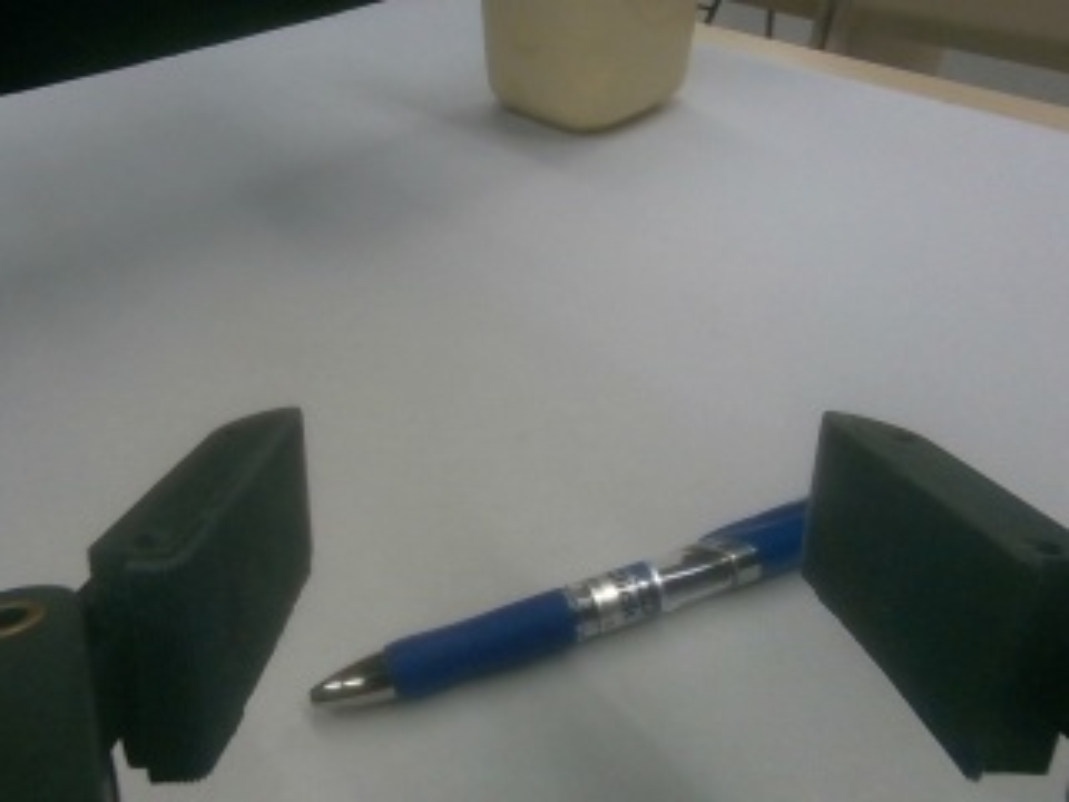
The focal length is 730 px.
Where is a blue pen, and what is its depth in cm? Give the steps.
Position in the image: (539, 629)
Opposite edges: (554, 589), (573, 645)
Apparent size = √((573 - 554)² + (645 - 589)²) = 59 px
True size ≈ 1.2 cm
Depth = focal length × true size / apparent size = 730 × 1.2 / 59 = 14.8 cm
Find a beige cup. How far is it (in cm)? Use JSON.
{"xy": [589, 58], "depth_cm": 32.3}
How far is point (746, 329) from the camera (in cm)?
23.5
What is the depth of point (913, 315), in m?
0.24
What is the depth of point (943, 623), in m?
0.08
